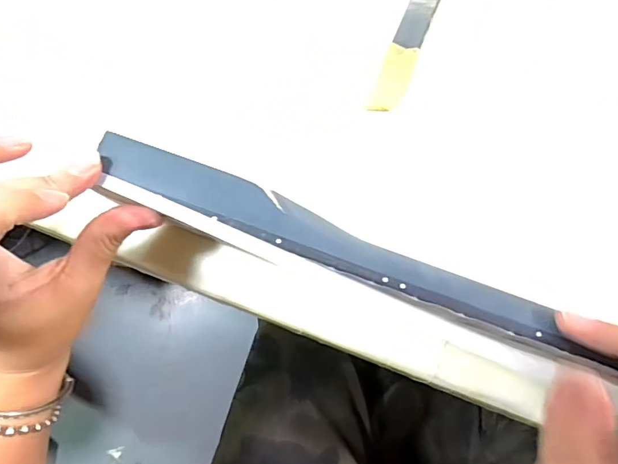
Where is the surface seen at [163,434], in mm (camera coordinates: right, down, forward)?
(-308, 427, 926)

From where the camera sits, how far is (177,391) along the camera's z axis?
0.942m

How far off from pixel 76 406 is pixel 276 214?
3.138 ft

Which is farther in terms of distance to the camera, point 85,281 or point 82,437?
point 82,437

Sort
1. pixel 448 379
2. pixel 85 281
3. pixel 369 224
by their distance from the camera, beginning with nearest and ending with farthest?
1. pixel 85 281
2. pixel 448 379
3. pixel 369 224

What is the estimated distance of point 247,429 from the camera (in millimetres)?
424

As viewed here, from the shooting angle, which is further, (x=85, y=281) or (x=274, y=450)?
(x=274, y=450)

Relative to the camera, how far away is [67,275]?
0.204 meters

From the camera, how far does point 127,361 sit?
936 mm

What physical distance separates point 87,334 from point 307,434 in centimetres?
68.3

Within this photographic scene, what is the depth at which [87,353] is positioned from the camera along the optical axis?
0.917m

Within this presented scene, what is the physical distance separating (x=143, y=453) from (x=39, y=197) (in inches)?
36.27

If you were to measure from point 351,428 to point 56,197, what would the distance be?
1.224 ft

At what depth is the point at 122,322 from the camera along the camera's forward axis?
93.8cm

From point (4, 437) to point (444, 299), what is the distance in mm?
228

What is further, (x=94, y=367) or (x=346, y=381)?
(x=94, y=367)

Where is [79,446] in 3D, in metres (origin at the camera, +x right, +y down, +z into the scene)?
(-0.485, 0.454, 0.928)

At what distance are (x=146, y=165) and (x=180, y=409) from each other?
0.865 m

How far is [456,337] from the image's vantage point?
0.238m

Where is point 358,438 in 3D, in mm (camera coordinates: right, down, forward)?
(50, 210, 448)

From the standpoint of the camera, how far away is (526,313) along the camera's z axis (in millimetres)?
189

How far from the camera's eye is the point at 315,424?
1.383 feet

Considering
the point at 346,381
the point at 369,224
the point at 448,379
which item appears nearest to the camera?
the point at 448,379
